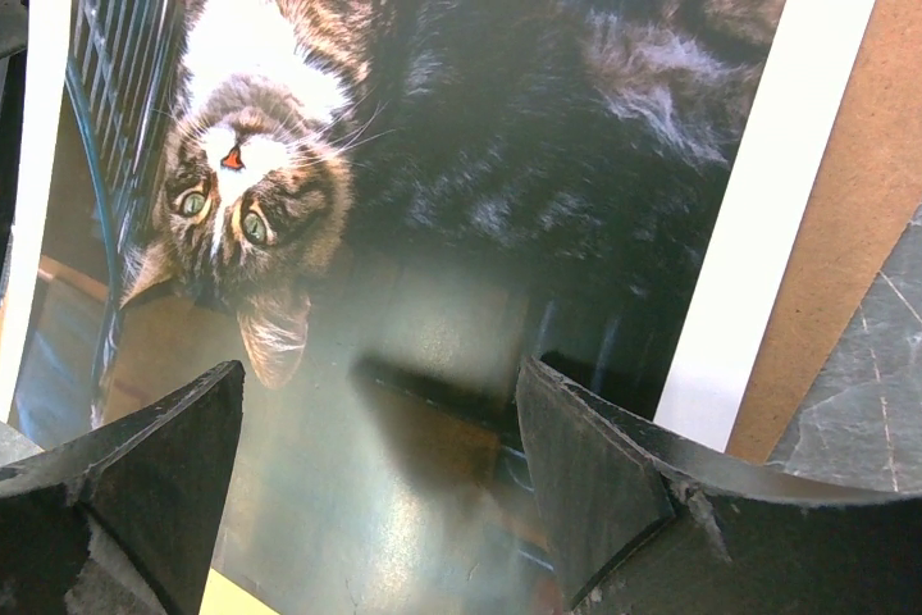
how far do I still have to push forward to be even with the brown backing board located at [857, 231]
Roughly 0.009 meters ahead of the tips.
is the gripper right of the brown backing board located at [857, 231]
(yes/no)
no
